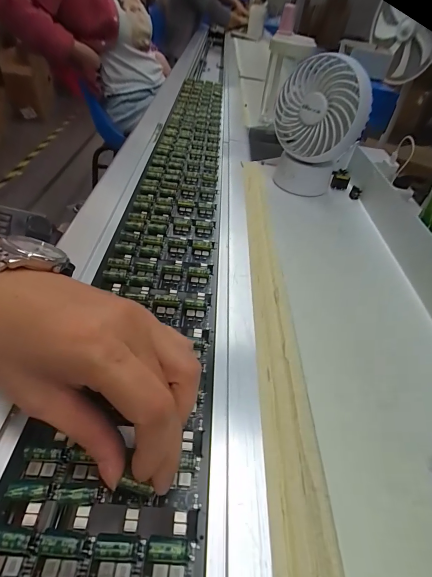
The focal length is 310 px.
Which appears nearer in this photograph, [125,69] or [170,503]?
[170,503]

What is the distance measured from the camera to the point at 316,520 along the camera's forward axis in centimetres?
16.8

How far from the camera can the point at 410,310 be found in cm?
34.0

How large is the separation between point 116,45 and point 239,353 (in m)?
1.15

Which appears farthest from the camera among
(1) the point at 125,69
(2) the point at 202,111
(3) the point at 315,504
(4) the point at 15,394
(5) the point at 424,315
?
(1) the point at 125,69

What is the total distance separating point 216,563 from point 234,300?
0.575 ft

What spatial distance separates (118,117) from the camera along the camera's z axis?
1140 millimetres

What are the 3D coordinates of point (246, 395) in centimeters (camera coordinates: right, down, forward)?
(2.1, 7.2, 21.2)

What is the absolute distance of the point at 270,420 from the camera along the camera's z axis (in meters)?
0.20

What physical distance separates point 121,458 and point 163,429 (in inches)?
1.69

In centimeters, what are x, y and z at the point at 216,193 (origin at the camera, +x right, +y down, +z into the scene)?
(0.1, -12.9, 42.9)

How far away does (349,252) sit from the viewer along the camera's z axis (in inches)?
14.75

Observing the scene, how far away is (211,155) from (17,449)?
1.541 feet

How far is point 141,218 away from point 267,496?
0.29 metres

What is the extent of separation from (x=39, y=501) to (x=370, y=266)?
36.0 centimetres

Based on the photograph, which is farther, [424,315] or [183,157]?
[183,157]

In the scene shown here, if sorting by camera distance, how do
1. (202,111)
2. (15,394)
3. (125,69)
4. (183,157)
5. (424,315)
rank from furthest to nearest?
(125,69), (202,111), (183,157), (424,315), (15,394)

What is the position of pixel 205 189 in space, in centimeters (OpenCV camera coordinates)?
(-1.4, -13.2, 42.1)

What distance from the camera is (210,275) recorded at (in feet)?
1.01

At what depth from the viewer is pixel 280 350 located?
244 mm

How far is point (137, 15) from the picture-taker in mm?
1000

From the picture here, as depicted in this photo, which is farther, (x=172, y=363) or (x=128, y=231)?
(x=128, y=231)

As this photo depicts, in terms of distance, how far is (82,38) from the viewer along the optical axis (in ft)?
3.33
